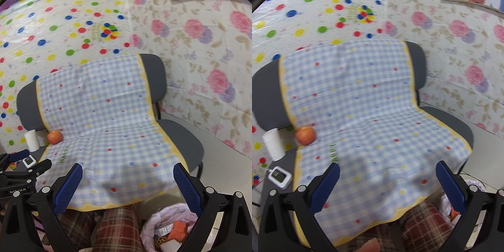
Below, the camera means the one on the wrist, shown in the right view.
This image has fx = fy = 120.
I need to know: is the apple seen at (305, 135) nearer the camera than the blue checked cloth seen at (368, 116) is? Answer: Yes
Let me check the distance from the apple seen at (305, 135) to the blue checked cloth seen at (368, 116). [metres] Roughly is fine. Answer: 0.28
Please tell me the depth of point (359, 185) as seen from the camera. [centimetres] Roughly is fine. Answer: 25
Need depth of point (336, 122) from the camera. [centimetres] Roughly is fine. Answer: 46
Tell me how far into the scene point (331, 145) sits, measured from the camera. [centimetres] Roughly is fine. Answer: 38
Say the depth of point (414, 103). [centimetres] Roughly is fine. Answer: 59
